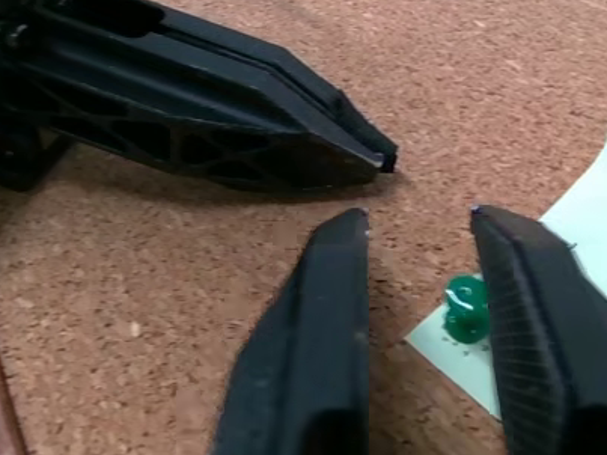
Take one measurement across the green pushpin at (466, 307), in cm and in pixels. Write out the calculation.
Physical span ≈ 1.2 cm
Edge pixels: (466, 274), (466, 344)
Span in the image = 344 − 274 = 70 px
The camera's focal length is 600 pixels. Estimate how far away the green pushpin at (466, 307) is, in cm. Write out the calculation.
Depth = focal length × physical span / span in the image = 600 × 1.2 / 70 = 10.3 cm
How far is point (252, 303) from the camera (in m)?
0.108
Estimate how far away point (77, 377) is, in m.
0.098
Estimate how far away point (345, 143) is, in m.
0.118
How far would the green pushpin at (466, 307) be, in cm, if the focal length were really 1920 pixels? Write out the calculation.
Depth = focal length × physical span / span in the image = 1920 × 1.2 / 70 = 32.9 cm
